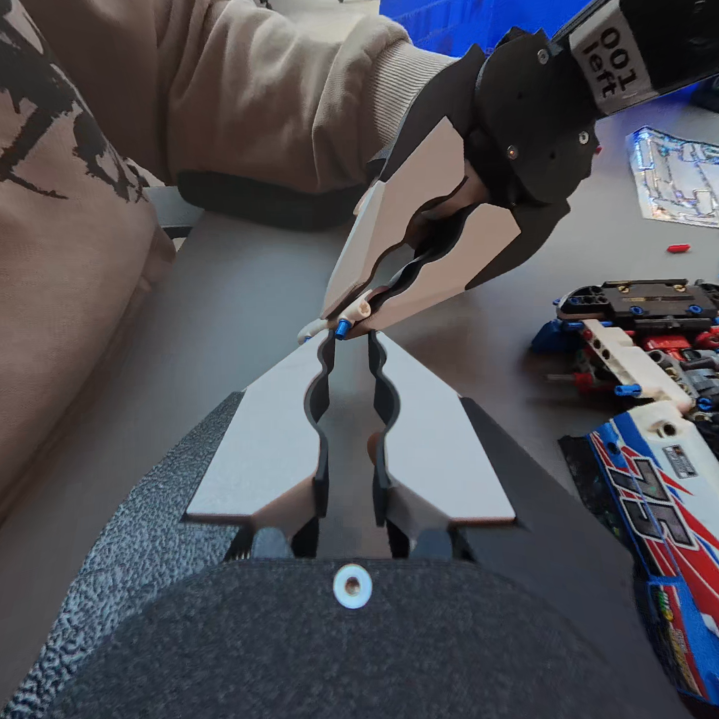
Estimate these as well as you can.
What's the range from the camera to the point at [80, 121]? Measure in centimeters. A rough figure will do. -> 19 cm
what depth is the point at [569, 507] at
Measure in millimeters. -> 65 mm
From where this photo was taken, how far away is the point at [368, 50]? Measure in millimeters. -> 189 mm
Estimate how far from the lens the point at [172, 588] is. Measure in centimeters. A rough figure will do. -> 5 cm
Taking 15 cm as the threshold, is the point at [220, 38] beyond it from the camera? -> yes
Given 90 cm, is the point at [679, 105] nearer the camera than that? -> yes
